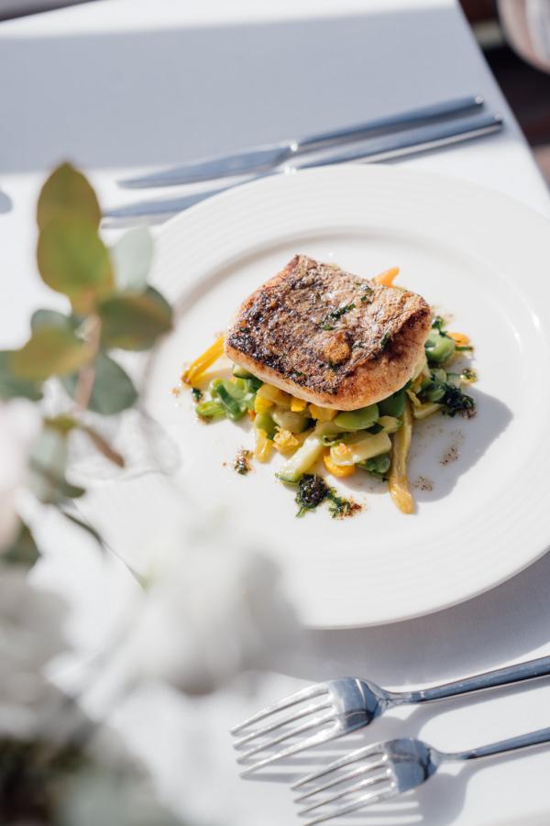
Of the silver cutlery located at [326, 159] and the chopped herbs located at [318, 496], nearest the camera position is the chopped herbs.
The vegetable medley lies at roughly 555 mm from the camera.
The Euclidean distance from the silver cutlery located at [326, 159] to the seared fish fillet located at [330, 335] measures 144 mm.
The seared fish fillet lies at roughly 551 mm from the camera.
